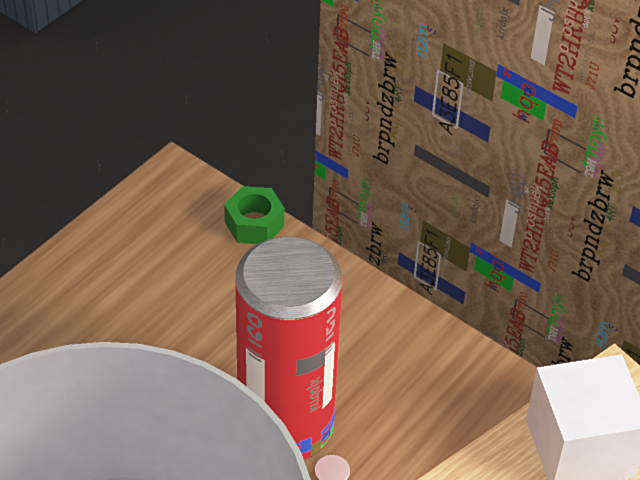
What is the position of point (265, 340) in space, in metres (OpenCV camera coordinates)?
(-0.027, 0.050, 0.777)

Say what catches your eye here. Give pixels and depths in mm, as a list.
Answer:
- nut (252, 204): 976 mm
- block (586, 420): 824 mm

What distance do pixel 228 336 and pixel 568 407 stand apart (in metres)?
0.206

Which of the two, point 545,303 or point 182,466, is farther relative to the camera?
point 545,303

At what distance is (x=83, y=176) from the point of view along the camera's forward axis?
71.76 inches

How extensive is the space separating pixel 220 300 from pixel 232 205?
0.064 metres

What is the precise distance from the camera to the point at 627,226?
1.045m

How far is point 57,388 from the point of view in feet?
2.560

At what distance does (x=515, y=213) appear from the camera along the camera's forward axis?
3.651ft

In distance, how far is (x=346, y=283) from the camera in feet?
3.102

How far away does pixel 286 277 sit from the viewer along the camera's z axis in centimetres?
77.2

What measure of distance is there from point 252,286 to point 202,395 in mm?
60

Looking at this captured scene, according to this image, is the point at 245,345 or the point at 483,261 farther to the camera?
the point at 483,261

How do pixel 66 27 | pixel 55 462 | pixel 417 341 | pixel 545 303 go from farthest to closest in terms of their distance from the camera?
pixel 66 27 → pixel 545 303 → pixel 417 341 → pixel 55 462

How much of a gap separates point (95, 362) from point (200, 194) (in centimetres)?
23.9

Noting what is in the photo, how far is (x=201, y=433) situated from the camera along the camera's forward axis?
0.799 m

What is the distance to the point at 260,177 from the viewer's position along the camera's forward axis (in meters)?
1.830

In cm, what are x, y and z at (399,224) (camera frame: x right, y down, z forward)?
(6.1, -1.2, 121.1)
